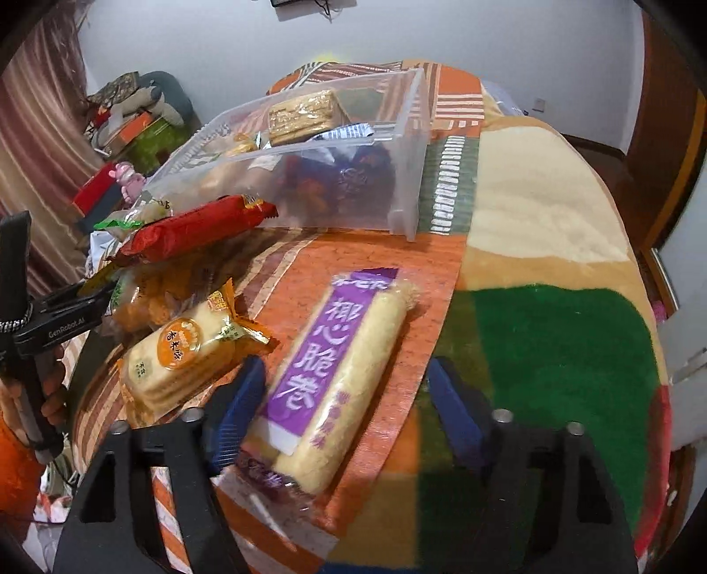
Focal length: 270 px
farther from viewpoint the spot at pixel (399, 471) vs the spot at pixel (510, 144)	the spot at pixel (510, 144)
the spot at pixel (501, 423) camera depth	6 cm
d(the spot at pixel (510, 144), the spot at pixel (129, 313))	33 cm
the spot at pixel (129, 313) vs the spot at pixel (355, 477) nearer	the spot at pixel (355, 477)
the spot at pixel (416, 315) z-depth	14 cm
the spot at pixel (513, 184) observed depth	17 cm
